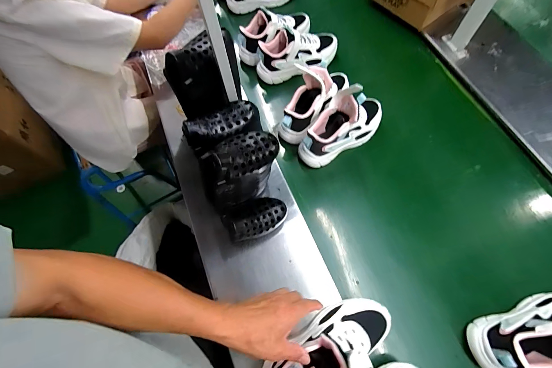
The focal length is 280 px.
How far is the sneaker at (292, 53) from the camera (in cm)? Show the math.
Edges: (256, 67), (337, 38)
Actual size across the view ≈ 23.9 cm
Size in the image = √((337 - 256)² + (67 - 38)²) = 86 px
Distance = focal length · actual size / size in the image = 280 · 23.9 / 86 = 77.8 cm
